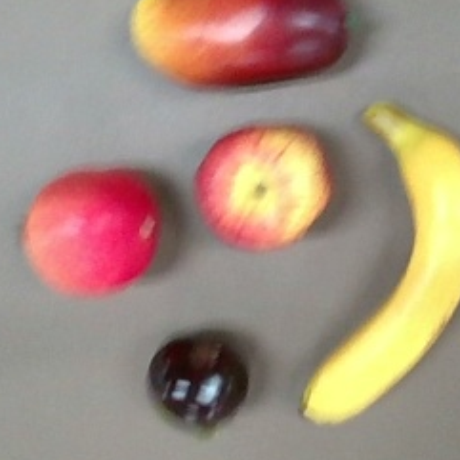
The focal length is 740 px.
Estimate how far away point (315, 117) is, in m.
0.44
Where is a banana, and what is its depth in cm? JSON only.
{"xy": [386, 348], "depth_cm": 41.9}
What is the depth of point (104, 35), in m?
0.46
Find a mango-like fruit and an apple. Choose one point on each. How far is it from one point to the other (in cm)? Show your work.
Mango-like fruit: pixel (250, 23), depth ≈ 38.5 cm
Apple: pixel (264, 182), depth ≈ 39.1 cm
Offset in the image plane ≈ 8.2 cm
Depth offset = 39.1 - 38.5 = 0.6 cm
Distance = √(offset in the image plane² + depth offset²) = √(8.2² + 0.6²) = 8.2 cm
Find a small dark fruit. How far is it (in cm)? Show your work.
Pixel: (195, 376)
Opposite edges: (165, 344), (233, 413)
Span in the image = √((233 - 165)² + (413 - 344)²) = 97 px
Actual span ≈ 5.8 cm
Distance from the camera = focal length × actual span / span in the image = 740 × 5.8 / 97 = 44.2 cm
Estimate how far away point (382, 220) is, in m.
0.45
